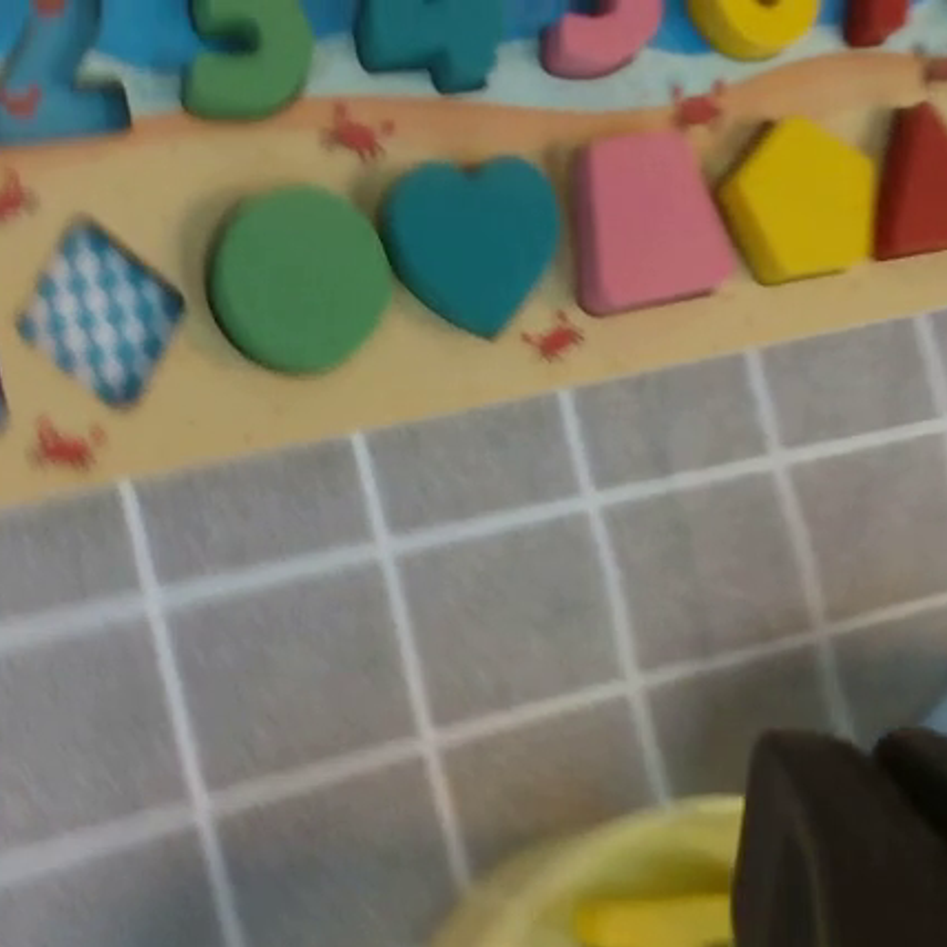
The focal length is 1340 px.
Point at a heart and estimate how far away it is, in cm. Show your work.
Position in the image: (472, 242)
Edge pixels: (399, 177), (541, 279)
Apparent size = √((541 − 399)² + (279 − 177)²) = 175 px
Real size ≈ 3.5 cm
Depth = focal length × real size / apparent size = 1340 × 3.5 / 175 = 26.8 cm
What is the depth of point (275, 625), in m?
0.27
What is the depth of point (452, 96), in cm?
27.3
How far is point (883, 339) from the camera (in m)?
0.31
